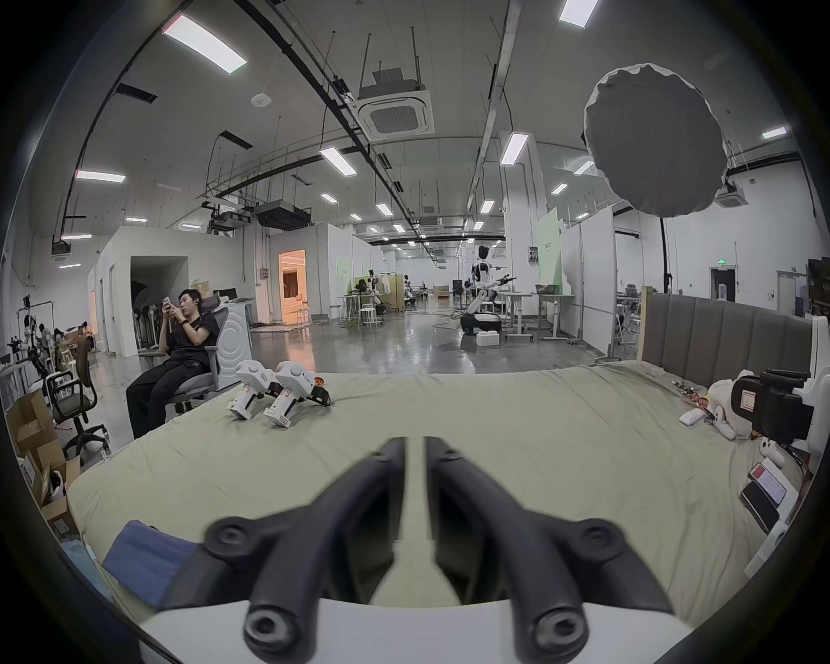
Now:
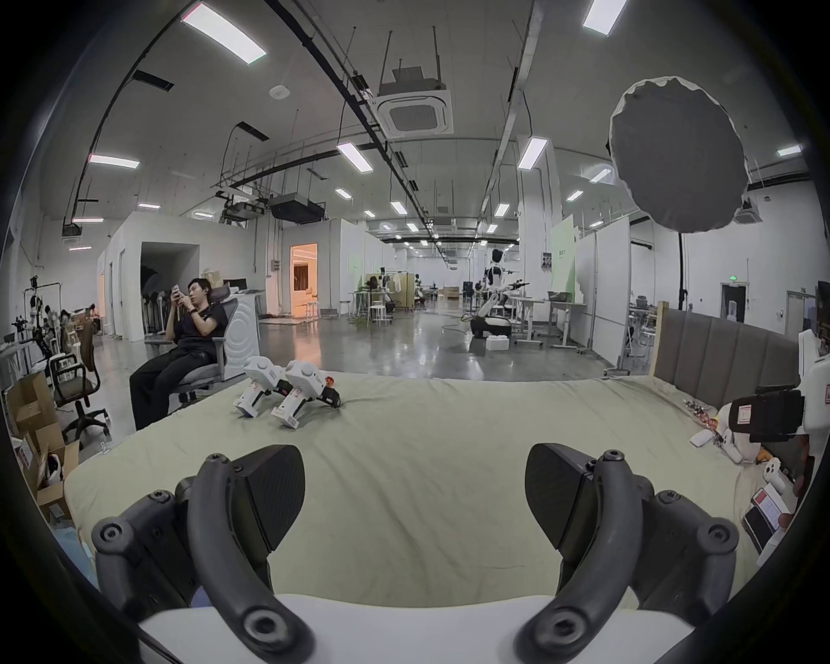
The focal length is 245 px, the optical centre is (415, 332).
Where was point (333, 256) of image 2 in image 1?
[321, 262]
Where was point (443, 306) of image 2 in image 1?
[433, 305]
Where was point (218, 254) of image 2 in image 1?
[207, 265]
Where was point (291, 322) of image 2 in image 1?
[282, 329]
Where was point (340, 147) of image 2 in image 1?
[323, 151]
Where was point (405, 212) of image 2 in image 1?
[391, 213]
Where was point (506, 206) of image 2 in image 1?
[491, 203]
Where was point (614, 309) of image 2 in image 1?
[602, 298]
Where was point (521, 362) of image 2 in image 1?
[512, 355]
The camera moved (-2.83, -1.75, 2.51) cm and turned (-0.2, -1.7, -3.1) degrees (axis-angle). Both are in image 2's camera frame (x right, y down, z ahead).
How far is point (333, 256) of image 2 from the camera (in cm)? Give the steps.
Match in image 1: (321, 262)
Lens distortion: small
Corrected for the turn = (321, 262) rotated by (0.2, 1.7, 3.1) degrees = (333, 257)
Shift in y = 257 - 256 = 1 px, too small to triangulate
Depth ≈ 670.4 cm
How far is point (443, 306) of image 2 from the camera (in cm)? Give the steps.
Match in image 1: (433, 305)
Lens distortion: small
Corrected for the turn = (433, 305) rotated by (0.2, 1.7, 3.1) degrees = (442, 305)
Shift in x = 442 - 443 = -1 px, too small to triangulate
Depth ≈ 679.5 cm
